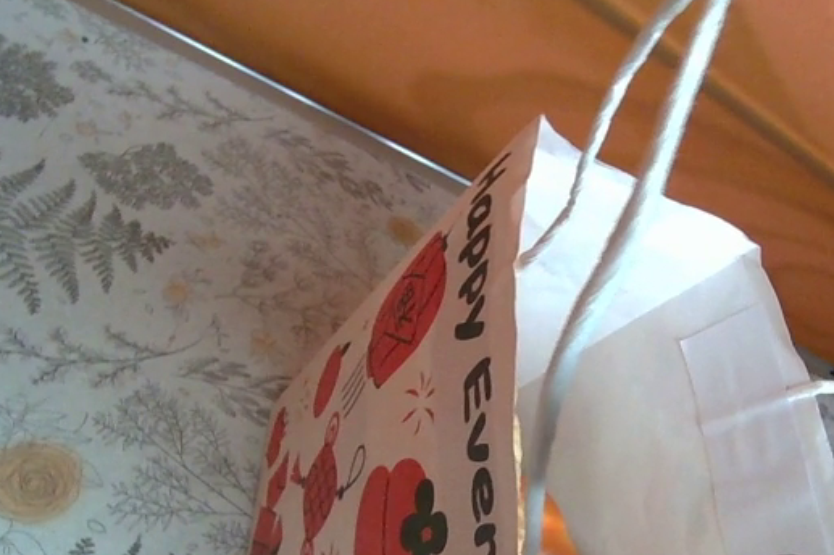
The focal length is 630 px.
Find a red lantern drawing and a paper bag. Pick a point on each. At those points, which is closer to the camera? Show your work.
Red lantern drawing: pixel (410, 307), depth ≈ 22.3 cm
Paper bag: pixel (689, 476), depth ≈ 25.9 cm
Depths: 22.3 < 25.9
Closer to the camera: red lantern drawing
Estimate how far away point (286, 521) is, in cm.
28.3
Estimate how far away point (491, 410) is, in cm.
15.4
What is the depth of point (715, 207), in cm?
63.3
